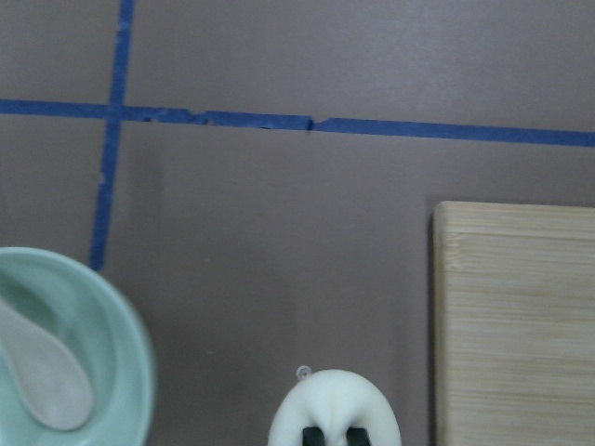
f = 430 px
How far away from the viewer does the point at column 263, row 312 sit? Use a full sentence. The point at column 263, row 312 appears at a camera distance of 26.0 cm.
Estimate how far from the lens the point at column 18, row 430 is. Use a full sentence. In this image, the depth of the point at column 18, row 430 is roughly 23.3 cm.
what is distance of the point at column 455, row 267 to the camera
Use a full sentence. The point at column 455, row 267 is at a depth of 24.9 cm.
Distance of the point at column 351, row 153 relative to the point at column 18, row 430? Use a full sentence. The vector from the point at column 18, row 430 to the point at column 351, row 153 has a length of 24.9 cm.
